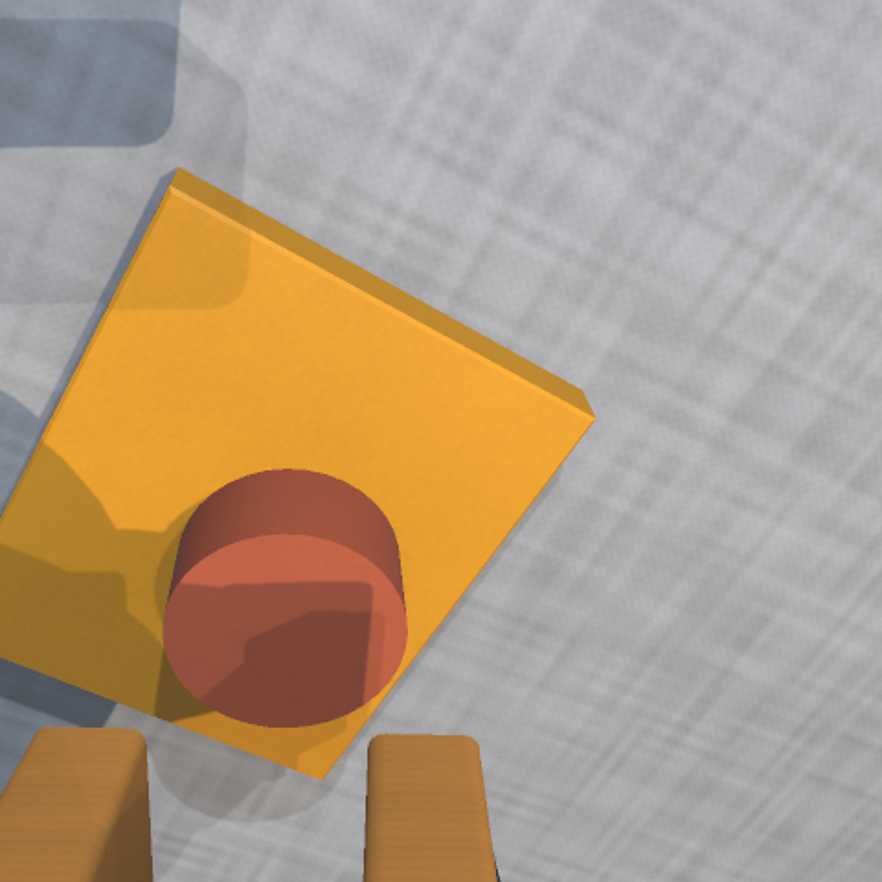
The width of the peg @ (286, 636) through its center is 28mm.
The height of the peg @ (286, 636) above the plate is 14mm.
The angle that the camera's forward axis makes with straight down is 29°.
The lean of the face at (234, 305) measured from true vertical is 90°.
